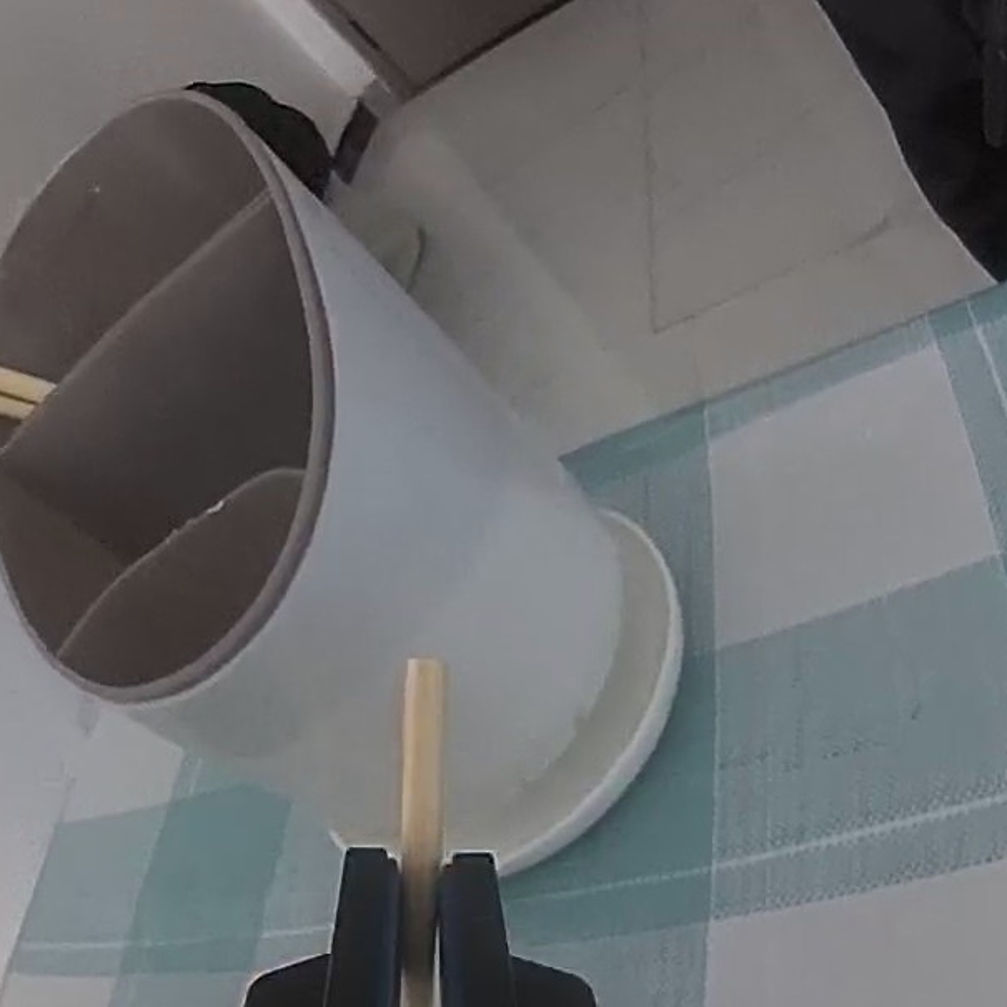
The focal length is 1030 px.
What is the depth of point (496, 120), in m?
1.818
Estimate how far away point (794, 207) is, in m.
1.047
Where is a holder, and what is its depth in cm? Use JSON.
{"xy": [328, 530], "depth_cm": 17.7}
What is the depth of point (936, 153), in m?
0.308
